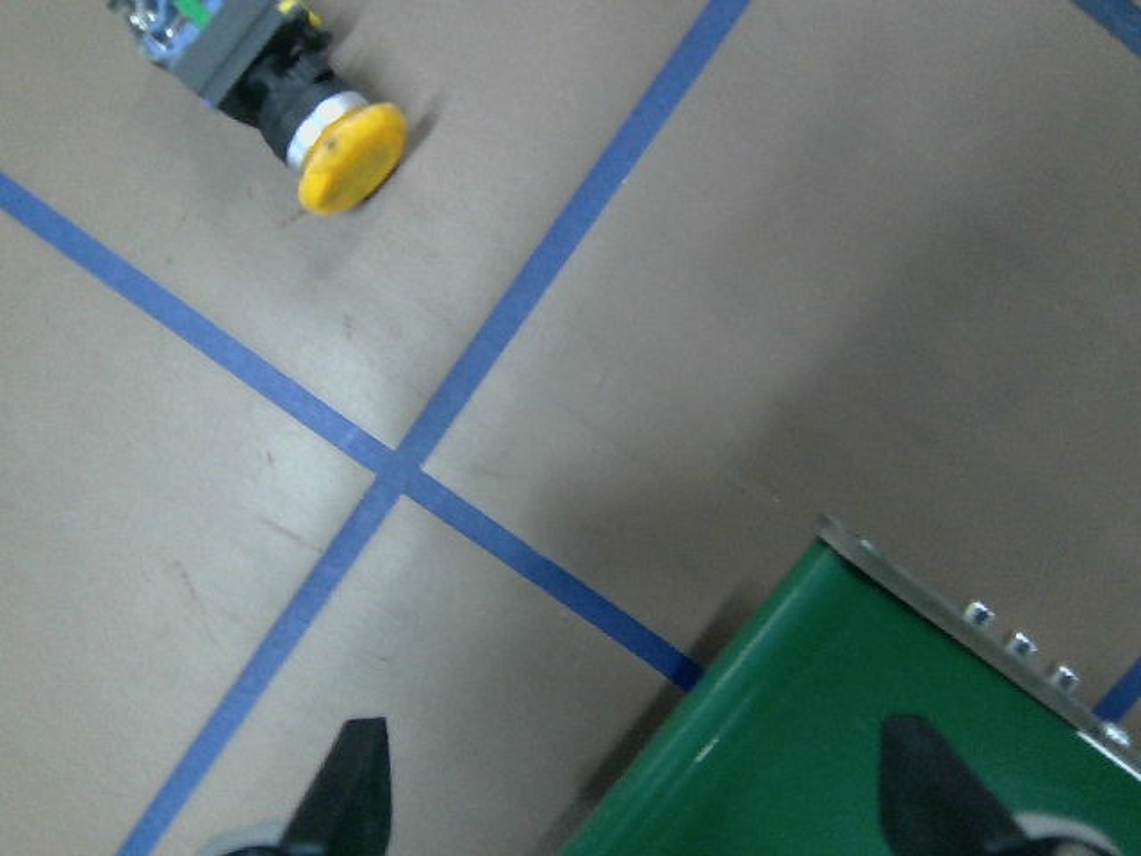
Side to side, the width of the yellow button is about 1.5 in.
